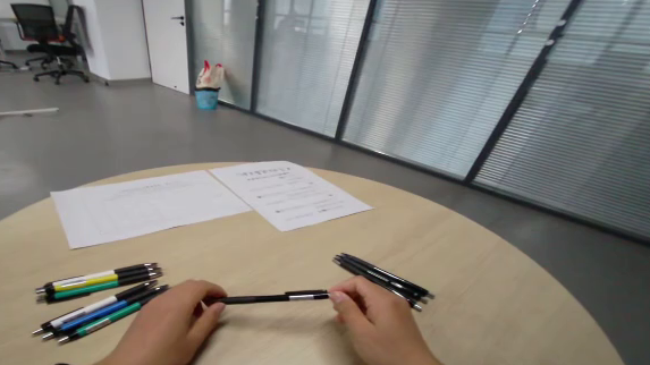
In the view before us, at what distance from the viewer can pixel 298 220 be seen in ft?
2.064

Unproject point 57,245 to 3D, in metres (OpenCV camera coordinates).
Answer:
(-0.389, 0.121, 0.462)

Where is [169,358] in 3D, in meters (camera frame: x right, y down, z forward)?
(-0.139, 0.209, 0.288)

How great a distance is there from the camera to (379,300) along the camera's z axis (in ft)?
1.157

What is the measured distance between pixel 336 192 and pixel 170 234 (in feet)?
1.166

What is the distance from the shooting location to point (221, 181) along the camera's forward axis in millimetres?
720

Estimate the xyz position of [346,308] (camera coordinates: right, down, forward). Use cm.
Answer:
(2.0, 17.2, 36.3)

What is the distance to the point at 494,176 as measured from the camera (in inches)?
110.12

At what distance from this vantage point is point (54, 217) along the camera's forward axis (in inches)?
20.23

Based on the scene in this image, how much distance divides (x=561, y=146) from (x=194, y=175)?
306.6cm

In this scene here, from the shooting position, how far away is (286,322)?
412 mm

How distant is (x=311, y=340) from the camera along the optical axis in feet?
1.287

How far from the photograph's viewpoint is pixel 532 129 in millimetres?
3059

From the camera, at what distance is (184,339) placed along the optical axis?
305 mm
